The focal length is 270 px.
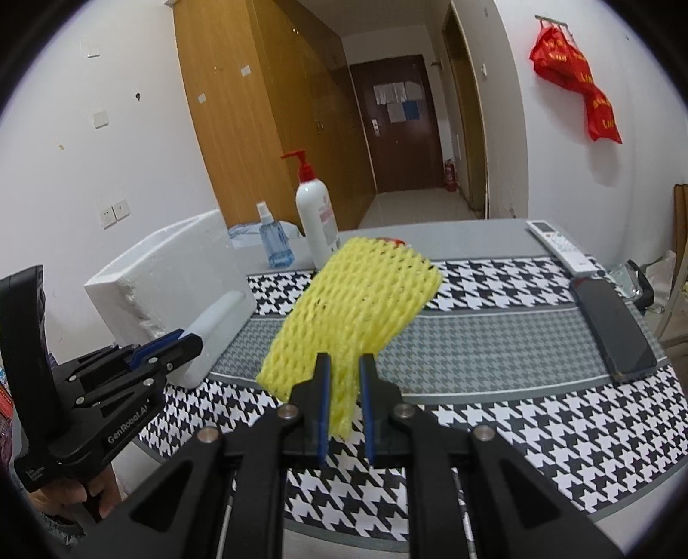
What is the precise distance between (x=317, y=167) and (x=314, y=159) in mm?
65

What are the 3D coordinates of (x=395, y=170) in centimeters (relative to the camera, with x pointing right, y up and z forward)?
(74.5, 177.0, 348.4)

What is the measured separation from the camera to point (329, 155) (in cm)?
196.0

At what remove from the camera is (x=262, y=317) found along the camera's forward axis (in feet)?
1.197

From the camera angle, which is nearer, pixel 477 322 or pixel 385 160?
pixel 477 322

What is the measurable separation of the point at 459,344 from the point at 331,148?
2.197 meters

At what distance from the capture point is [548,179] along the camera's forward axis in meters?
0.907

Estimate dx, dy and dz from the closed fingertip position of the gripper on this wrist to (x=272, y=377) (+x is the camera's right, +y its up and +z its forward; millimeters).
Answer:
(-40, -9, 5)

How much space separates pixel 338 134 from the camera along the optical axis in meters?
2.228

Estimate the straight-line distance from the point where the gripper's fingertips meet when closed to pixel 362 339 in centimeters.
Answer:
1.6

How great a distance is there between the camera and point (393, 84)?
8.942 ft

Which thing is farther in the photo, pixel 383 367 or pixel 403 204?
pixel 403 204

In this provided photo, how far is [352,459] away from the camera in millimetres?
173

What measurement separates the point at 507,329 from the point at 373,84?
152.62 inches

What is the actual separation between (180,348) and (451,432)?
0.178m

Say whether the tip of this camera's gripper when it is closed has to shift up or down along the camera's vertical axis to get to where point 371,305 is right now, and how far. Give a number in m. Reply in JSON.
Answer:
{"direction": "up", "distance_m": 0.030}

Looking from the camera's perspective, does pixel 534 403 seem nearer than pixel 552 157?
Yes

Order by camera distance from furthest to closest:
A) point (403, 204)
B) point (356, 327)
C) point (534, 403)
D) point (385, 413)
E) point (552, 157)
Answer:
point (403, 204) → point (552, 157) → point (534, 403) → point (356, 327) → point (385, 413)

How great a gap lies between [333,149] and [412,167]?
1810 millimetres

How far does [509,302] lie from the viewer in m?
0.272

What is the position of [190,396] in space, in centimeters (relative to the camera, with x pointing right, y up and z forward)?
(-18.3, -12.4, 25.7)

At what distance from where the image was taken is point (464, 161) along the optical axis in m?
2.445

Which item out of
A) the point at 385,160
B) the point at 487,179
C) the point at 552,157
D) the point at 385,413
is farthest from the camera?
the point at 385,160

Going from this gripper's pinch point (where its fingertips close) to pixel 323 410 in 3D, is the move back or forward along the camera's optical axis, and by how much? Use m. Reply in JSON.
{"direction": "back", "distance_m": 0.048}

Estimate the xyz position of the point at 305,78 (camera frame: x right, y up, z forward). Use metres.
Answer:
(-0.302, 1.649, 1.511)

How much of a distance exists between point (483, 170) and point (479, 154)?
0.167 metres

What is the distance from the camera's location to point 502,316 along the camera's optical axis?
258 millimetres
